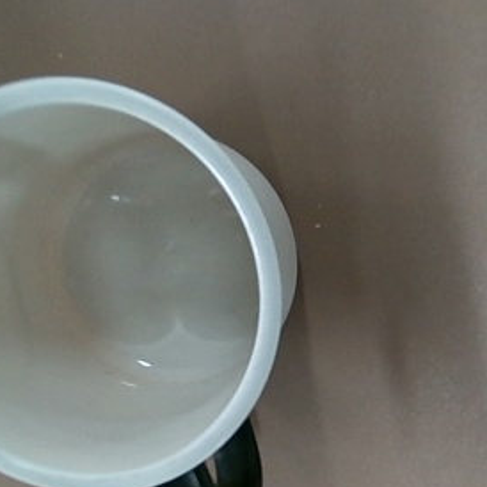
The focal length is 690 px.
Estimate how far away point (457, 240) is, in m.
0.233
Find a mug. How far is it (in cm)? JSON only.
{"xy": [82, 260], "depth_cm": 24.3}
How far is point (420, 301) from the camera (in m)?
0.238
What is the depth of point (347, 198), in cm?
23.3
